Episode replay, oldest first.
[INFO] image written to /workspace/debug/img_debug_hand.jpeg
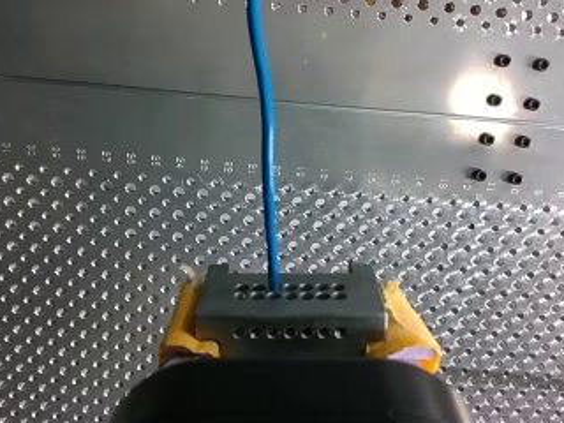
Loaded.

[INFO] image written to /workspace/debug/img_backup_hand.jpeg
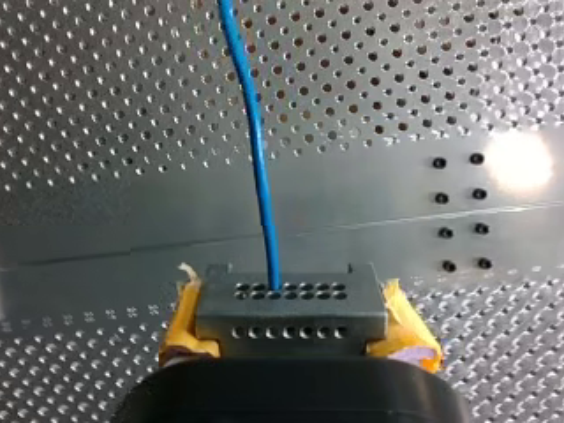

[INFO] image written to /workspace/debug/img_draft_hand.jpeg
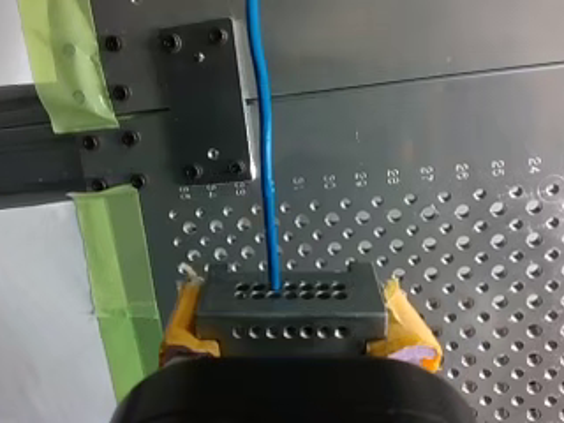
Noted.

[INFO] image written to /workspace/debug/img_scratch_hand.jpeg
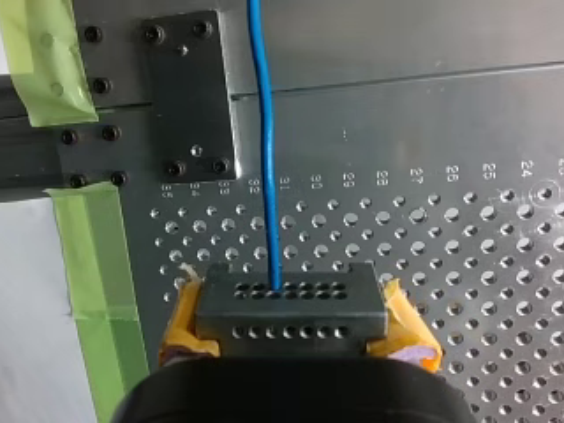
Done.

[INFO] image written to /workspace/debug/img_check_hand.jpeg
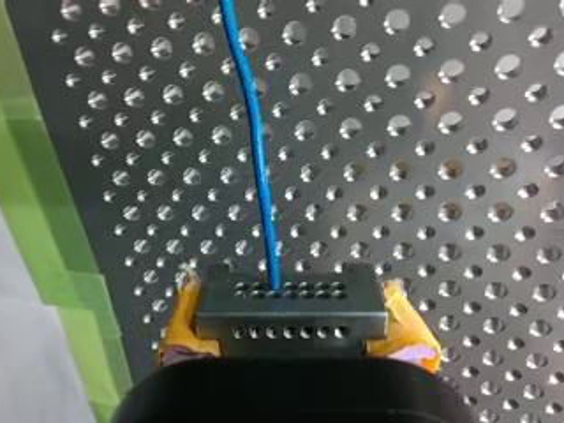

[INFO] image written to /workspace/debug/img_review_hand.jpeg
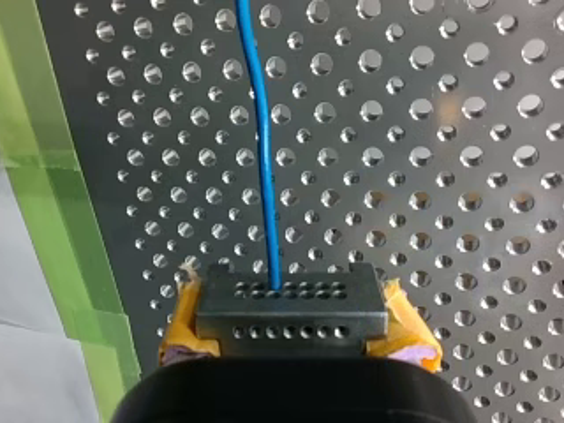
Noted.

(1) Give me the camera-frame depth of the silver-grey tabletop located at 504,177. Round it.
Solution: The silver-grey tabletop located at 504,177 sits 9 inches from the camera.
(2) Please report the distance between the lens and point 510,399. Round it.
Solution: Point 510,399 appears at a camera distance of 10 inches.
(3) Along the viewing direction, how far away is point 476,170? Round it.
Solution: Along the camera's viewing axis, point 476,170 is 9 inches out.
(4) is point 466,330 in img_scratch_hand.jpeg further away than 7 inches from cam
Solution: yes
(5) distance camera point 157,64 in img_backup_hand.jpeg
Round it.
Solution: The distance between the lens and point 157,64 in img_backup_hand.jpeg is 18 inches.
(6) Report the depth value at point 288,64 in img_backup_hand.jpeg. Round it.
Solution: Point 288,64 in img_backup_hand.jpeg sits 18 inches from the camera.
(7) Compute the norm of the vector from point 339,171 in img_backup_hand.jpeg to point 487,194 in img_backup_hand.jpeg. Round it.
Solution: The distance separating point 339,171 in img_backup_hand.jpeg and point 487,194 in img_backup_hand.jpeg is roughly 5 inches.
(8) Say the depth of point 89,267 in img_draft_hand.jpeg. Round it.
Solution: The depth of point 89,267 in img_draft_hand.jpeg is 15 inches.
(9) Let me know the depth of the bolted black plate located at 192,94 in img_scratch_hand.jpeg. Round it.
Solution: Looking through the camera, the bolted black plate located at 192,94 in img_scratch_hand.jpeg is about 13 inches away.
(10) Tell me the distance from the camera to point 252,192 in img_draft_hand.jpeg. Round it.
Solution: Relative to the camera, point 252,192 in img_draft_hand.jpeg sits at a depth of 14 inches.
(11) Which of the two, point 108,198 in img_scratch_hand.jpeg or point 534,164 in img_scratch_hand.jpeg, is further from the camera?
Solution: Given point 108,198 in img_scratch_hand.jpeg and point 534,164 in img_scratch_hand.jpeg, the farther one from the lens is point 108,198 in img_scratch_hand.jpeg.
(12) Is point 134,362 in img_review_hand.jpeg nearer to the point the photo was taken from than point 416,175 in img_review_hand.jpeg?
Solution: no
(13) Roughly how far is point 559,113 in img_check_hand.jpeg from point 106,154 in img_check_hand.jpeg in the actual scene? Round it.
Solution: distance from point 559,113 in img_check_hand.jpeg to point 106,154 in img_check_hand.jpeg is roughly 8 inches
